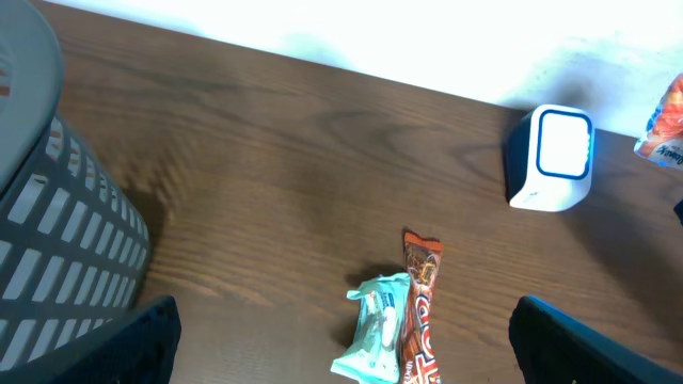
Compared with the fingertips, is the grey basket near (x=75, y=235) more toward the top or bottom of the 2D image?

Top

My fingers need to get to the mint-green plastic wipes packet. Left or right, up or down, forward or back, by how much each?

Right by 2.5 centimeters, then down by 23.6 centimeters, then forward by 16.6 centimeters

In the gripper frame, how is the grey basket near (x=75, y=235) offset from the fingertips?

Left by 17.6 centimeters, then down by 5.3 centimeters, then forward by 11.9 centimeters

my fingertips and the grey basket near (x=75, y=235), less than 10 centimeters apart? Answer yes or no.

No

